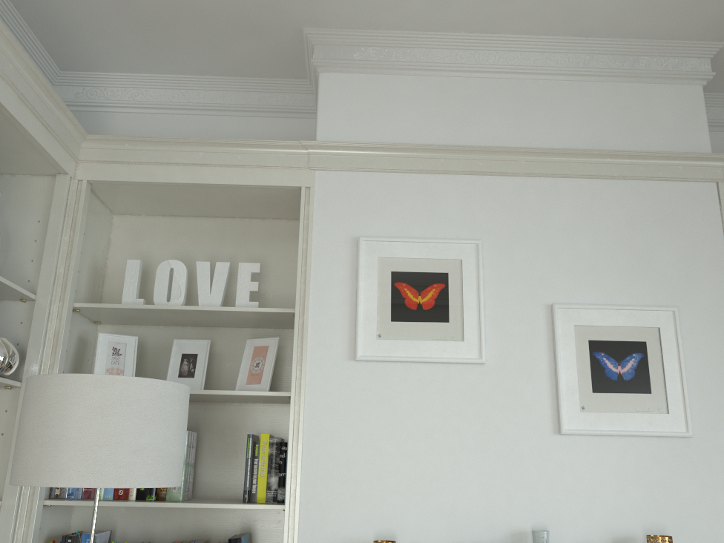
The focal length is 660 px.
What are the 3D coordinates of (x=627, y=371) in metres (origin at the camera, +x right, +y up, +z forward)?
(1.01, -0.38, 2.50)

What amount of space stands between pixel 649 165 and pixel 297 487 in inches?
75.7

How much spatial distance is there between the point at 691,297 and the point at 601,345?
1.42 feet

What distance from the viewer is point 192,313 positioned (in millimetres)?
2654

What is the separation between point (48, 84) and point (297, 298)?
1171mm

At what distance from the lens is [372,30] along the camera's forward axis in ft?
9.30

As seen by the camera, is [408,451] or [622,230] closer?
[408,451]

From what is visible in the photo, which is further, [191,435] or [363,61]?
[363,61]

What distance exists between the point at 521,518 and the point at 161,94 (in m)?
2.50

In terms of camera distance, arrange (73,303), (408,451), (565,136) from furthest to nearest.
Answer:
(565,136) → (73,303) → (408,451)

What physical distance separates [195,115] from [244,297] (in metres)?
1.08

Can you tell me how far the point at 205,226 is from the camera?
9.99ft

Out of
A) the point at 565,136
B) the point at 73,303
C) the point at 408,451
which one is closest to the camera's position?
the point at 408,451

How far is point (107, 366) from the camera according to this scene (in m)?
2.60

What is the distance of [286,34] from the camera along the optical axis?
2882mm

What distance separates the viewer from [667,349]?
2529 millimetres

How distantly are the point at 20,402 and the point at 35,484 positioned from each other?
92 centimetres

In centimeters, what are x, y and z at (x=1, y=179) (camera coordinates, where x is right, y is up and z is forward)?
(-145, 37, 265)

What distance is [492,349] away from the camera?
99.6 inches

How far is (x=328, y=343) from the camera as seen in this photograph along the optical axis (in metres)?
2.52

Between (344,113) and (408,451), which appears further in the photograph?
(344,113)

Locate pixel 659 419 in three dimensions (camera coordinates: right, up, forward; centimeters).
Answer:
(111, -55, 245)

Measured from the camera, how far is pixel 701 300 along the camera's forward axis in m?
2.60
